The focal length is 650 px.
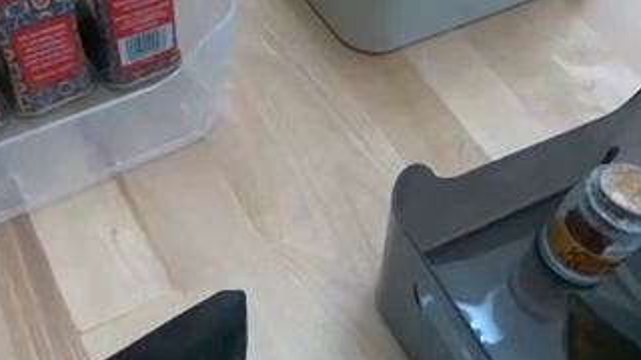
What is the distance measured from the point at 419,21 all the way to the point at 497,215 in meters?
0.133

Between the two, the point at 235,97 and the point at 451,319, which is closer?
the point at 451,319

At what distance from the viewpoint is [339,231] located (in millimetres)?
333

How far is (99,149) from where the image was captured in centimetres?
31.4

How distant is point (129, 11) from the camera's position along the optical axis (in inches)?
12.77

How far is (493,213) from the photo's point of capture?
334mm

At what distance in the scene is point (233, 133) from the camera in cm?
36.1

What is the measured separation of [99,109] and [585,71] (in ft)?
1.010

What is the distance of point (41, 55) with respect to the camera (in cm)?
31.8

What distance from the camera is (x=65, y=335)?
286mm

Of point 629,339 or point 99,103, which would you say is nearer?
point 629,339

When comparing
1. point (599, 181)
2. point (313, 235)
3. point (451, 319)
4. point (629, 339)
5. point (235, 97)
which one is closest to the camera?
point (629, 339)

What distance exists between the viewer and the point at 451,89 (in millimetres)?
401

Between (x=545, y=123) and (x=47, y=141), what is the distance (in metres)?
0.278

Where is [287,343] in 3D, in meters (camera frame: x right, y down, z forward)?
(-0.015, 0.075, 0.295)

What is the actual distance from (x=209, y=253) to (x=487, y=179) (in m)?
0.139

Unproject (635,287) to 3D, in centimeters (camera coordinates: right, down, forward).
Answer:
(16.6, 5.6, 33.2)

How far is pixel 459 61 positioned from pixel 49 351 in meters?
0.288

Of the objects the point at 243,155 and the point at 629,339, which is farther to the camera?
the point at 243,155

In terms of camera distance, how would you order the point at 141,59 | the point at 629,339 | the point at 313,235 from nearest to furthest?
the point at 629,339, the point at 313,235, the point at 141,59

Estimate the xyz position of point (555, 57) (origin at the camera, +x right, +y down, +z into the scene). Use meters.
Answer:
(0.157, -0.082, 0.430)

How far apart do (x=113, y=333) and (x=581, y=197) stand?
0.222 meters

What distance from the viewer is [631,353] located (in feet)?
0.267
